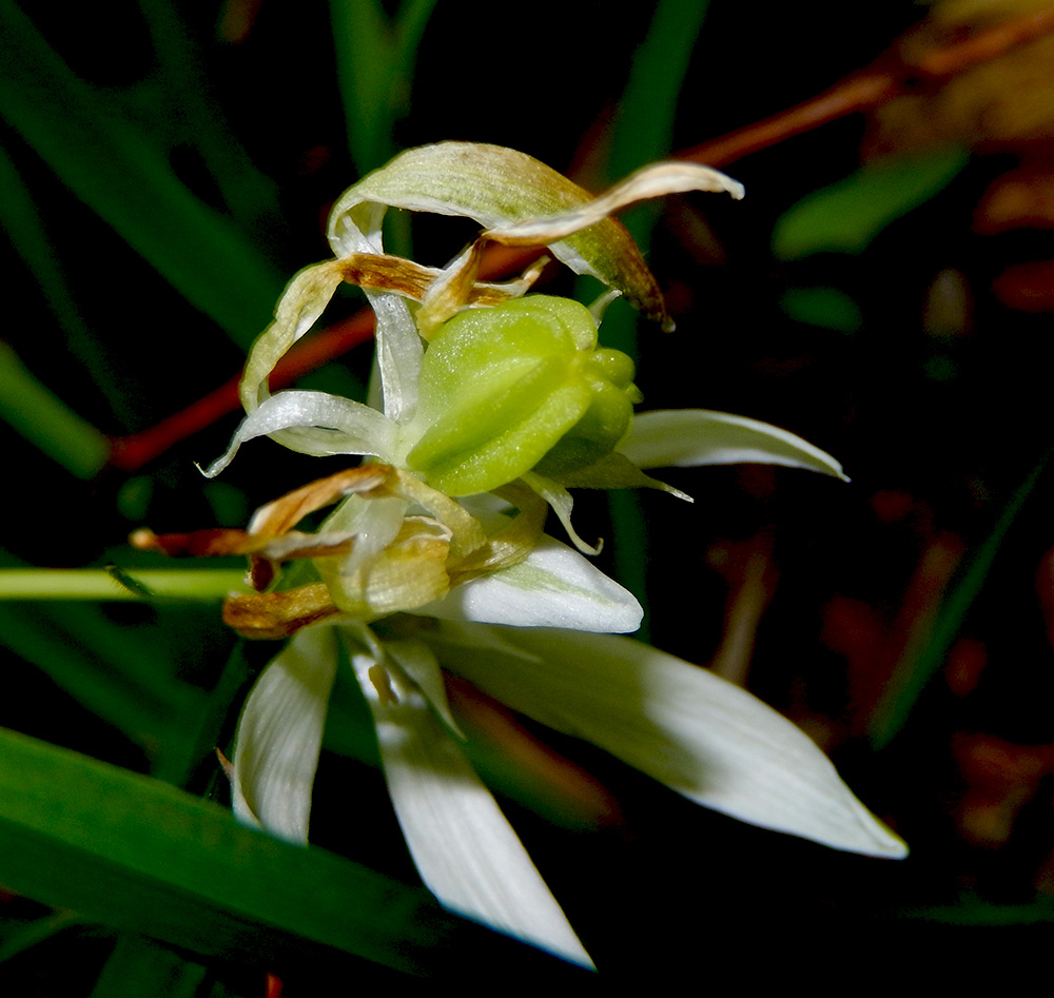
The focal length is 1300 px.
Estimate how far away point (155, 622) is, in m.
0.071
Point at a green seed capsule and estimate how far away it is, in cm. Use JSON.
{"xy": [516, 396], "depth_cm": 4.5}
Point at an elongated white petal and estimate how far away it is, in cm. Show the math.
Position in the image: (677, 730)
Edge pixels: (445, 625), (904, 848)
Span in the image = √((904 - 445)² + (848 - 625)²) = 510 px
Physical span ≈ 2.1 cm
Distance from the camera = focal length × physical span / span in the image = 1300 × 2.1 / 510 = 5.4 cm
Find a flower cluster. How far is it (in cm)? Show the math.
Position in the image: (484, 541)
Edge pixels: (421, 149), (566, 958)
Span in the image = √((566 - 421)² + (958 - 149)²) = 822 px
Physical span ≈ 3.0 cm
Distance from the camera = focal length × physical span / span in the image = 1300 × 3.0 / 822 = 4.7 cm
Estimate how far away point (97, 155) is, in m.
0.058
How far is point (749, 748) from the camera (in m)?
0.052
